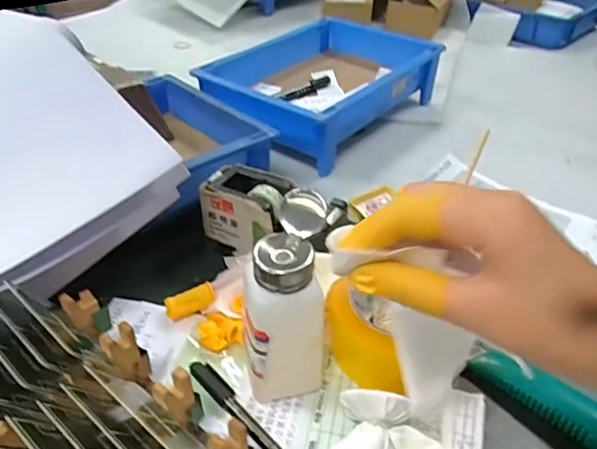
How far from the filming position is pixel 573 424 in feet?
1.23

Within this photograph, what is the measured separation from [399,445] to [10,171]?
1.250 ft

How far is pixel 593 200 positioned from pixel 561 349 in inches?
19.80

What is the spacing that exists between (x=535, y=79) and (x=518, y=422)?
23.89 inches

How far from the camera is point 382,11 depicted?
3.519 feet

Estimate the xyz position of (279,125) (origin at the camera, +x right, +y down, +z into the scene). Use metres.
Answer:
(-0.023, -0.115, 0.629)

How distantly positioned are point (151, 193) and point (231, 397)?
0.558 feet

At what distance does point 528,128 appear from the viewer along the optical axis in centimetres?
72.6

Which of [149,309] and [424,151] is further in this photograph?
[424,151]

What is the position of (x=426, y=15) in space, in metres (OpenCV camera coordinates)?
(0.238, -0.388, 1.000)

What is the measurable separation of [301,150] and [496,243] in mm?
431

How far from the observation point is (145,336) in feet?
1.48

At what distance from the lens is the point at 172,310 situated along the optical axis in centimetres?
46.2

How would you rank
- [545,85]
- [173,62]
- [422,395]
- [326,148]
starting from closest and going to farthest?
[422,395], [326,148], [545,85], [173,62]

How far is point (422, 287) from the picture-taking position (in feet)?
0.82

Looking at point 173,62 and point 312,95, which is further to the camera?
point 173,62

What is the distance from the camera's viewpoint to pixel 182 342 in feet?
1.46

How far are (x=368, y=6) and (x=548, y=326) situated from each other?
3.042 ft

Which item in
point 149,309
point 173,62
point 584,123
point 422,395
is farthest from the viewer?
point 173,62

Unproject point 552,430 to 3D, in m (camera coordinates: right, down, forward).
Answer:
(0.181, 0.146, 0.383)

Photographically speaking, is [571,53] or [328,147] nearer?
[328,147]

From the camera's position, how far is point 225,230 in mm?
510

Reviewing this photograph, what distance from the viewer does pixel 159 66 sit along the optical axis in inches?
35.20
